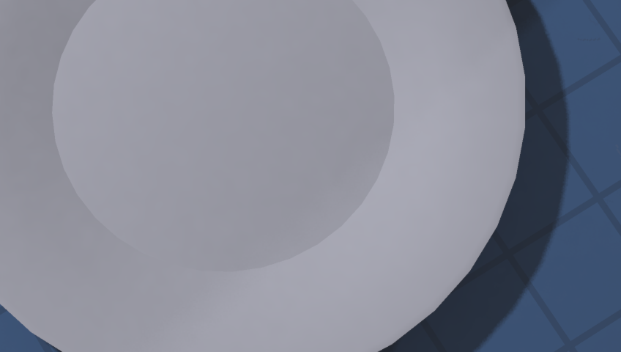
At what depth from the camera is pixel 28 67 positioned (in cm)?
76.5

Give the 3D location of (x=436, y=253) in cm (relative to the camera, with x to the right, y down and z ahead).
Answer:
(4.9, 3.0, 73.9)

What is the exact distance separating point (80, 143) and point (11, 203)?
3.8 centimetres

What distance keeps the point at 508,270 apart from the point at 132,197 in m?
0.150

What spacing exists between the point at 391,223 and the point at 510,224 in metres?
0.049

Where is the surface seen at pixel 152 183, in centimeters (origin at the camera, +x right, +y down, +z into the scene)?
(-6.2, 0.3, 75.7)

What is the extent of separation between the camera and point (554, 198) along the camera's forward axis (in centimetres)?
76.2

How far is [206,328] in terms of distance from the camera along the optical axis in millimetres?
734

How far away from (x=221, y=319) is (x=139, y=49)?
0.116 meters

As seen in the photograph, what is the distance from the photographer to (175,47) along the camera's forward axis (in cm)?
77.2

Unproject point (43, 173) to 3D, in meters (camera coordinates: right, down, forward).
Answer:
(-0.105, -0.001, 0.754)

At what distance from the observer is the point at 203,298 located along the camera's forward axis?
2.432 feet

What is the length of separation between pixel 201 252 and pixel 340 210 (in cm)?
5.7

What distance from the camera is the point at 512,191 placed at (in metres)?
0.763

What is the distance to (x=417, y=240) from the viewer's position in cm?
74.3

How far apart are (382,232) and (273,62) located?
3.26 inches

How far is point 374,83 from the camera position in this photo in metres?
0.769

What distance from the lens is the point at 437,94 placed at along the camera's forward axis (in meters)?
0.763
